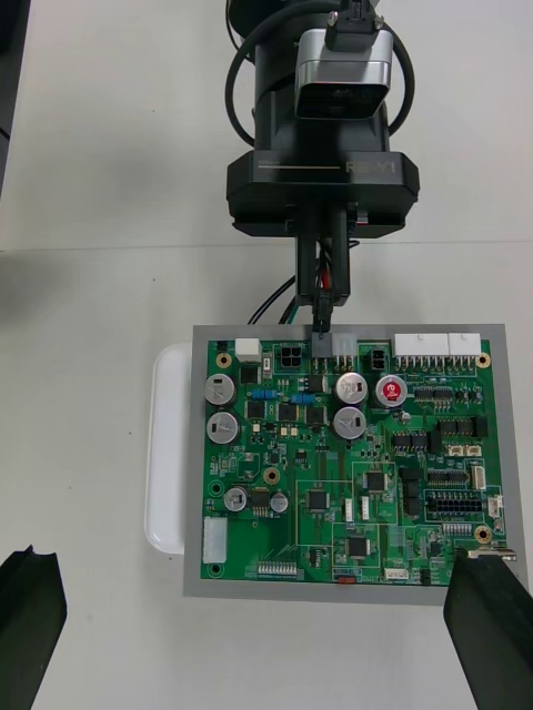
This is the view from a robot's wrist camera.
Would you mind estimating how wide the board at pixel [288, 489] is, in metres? 0.169 m
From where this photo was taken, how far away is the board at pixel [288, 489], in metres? 0.253 m
